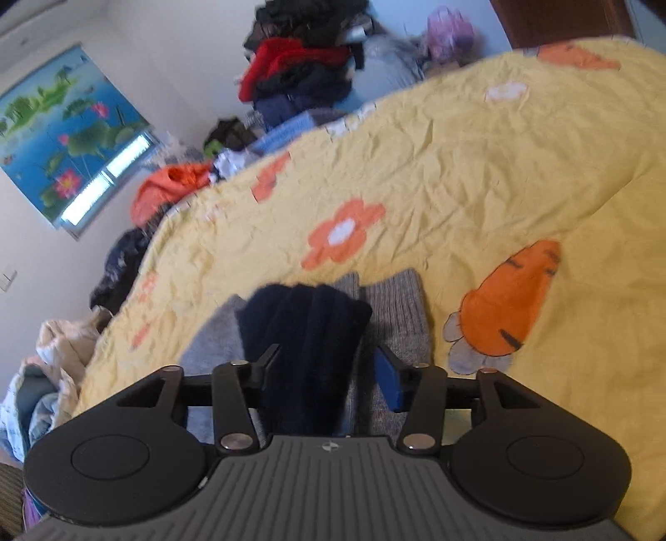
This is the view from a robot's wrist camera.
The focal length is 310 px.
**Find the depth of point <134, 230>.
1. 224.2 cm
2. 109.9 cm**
2

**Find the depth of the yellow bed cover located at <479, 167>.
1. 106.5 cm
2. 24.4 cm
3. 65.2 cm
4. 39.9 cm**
2

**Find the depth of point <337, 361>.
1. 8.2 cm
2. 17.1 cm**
2

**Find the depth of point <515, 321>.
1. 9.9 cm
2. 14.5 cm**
2

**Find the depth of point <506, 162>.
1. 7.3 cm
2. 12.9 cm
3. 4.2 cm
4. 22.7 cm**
4

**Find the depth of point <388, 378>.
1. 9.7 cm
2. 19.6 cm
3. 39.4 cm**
1

